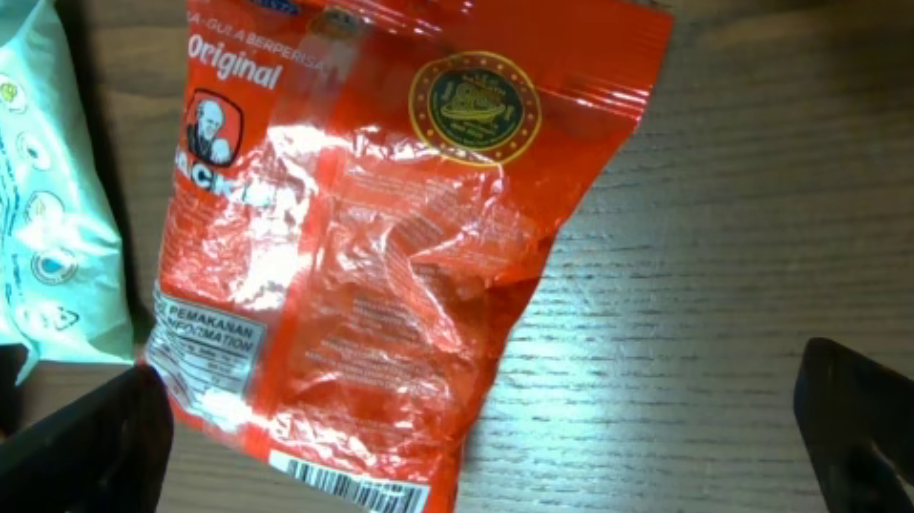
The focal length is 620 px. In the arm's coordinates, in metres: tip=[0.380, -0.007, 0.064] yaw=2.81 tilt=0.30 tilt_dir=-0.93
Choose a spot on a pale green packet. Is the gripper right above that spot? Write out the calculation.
Pale green packet: at (4, 237)
Where the gripper would land: (527, 267)
Error right in the picture ~ -0.164 m
Error up in the picture ~ -0.008 m (measured parallel to the ground, though from here the point appears above the landing spot)
Picture right, in the arm's axes = (cos(yaw), sin(yaw)) = (cos(2.81), sin(2.81)) = (-0.946, 0.326)
Picture up, in the arm's axes = (-sin(yaw), cos(yaw)) = (-0.326, -0.946)
Move = error right * picture right + error up * picture up = -0.164 * (-0.946, 0.326) + (-0.008) * (-0.326, -0.946) = (0.158, -0.046) m
Target = tip + move = (0.380, -0.007) + (0.158, -0.046) = (0.538, -0.053) m
Distance to move = sqrt(0.158**2 + (-0.046)**2) = 0.165 m
Lined up (within 0.02 m)? 0.165 >= 0.02, so no
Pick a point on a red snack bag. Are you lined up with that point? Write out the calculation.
Red snack bag: at (420, 84)
Where the gripper would land: (527, 267)
Error right in the picture ~ -0.024 m
Error up in the picture ~ 0.044 m
Picture right, in the arm's axes = (cos(yaw), sin(yaw)) = (cos(2.81), sin(2.81)) = (-0.946, 0.326)
Picture up, in the arm's axes = (-sin(yaw), cos(yaw)) = (-0.326, -0.946)
Move = error right * picture right + error up * picture up = -0.024 * (-0.946, 0.326) + 0.044 * (-0.326, -0.946) = (0.008, -0.049) m
Target = tip + move = (0.380, -0.007) + (0.008, -0.049) = (0.388, -0.056) m
Distance to move = sqrt(0.008**2 + (-0.049)**2) = 0.050 m
Lined up (within 0.02 m)? 0.050 >= 0.02, so no
